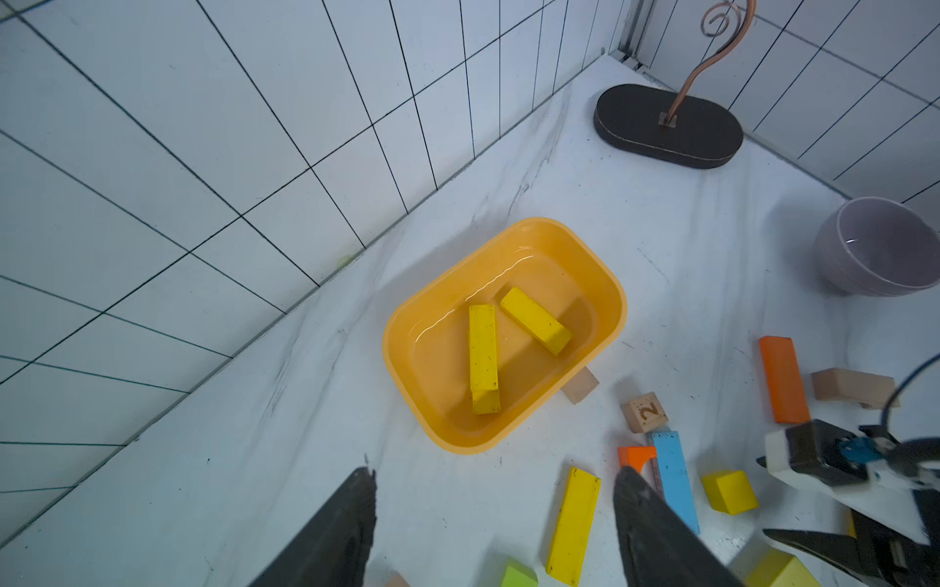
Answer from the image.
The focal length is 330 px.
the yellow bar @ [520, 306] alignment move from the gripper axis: 43mm right and 101mm down.
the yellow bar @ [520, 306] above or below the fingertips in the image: Above.
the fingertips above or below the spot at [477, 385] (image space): Below.
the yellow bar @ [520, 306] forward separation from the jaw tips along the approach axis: 281mm.
